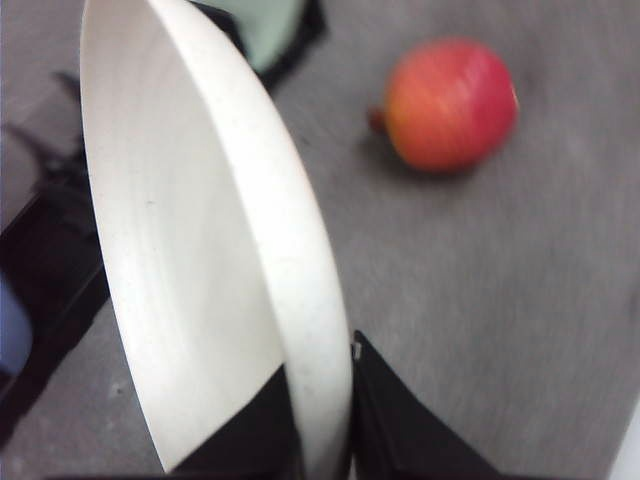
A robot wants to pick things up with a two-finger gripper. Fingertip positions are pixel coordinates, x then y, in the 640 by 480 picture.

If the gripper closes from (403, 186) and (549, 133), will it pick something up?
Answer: No

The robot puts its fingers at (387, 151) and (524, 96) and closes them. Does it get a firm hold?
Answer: Yes

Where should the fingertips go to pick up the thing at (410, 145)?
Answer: [[378, 137], [518, 90]]

